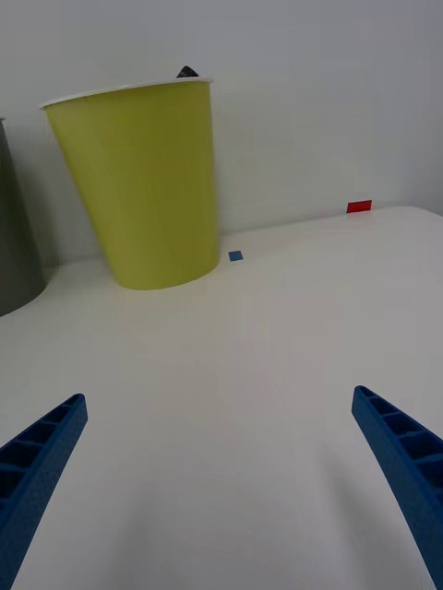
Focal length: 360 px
Tell me how far into the scene the light green bin near 149,180 sits, measured from the camera. Give it in centimeters. Reply in plain English. The scene depth at the light green bin near 149,180 is 40.2 cm.
Tell me how far into the scene point 142,97 sits, measured from the camera. Give it in centimeters. Reply in plain English. The scene depth at point 142,97 is 35.5 cm.
Tell me how far into the scene point 230,517 sits, measured from the camera. Give it in centimeters. Reply in plain English. The scene depth at point 230,517 is 19.6 cm.
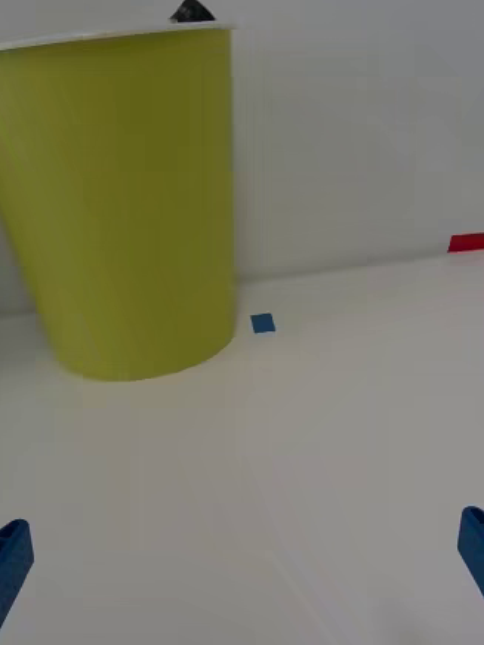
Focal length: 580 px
Tell me how far into the scene point 178,147 sits, measured from the camera. Give it in centimeters. Reply in plain English. The scene depth at point 178,147 is 37.9 cm.
Tell me how far into the scene point 135,67 sits, measured from the camera. Give it in centimeters. Reply in plain English. The scene depth at point 135,67 is 34.1 cm.
Tell me how far into the scene the light green bin near 117,204 sits, measured from the camera. Give it in centimeters. Reply in plain English. The scene depth at the light green bin near 117,204 is 37.8 cm.
